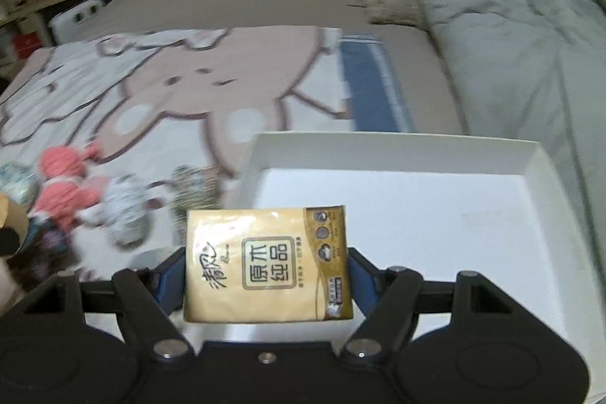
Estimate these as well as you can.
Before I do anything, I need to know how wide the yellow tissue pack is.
4.5 centimetres
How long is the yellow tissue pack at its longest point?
6.4 centimetres
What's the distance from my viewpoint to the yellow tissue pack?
12.5 centimetres
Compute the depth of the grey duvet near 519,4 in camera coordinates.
37.8 centimetres
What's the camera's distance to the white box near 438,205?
29.4 centimetres
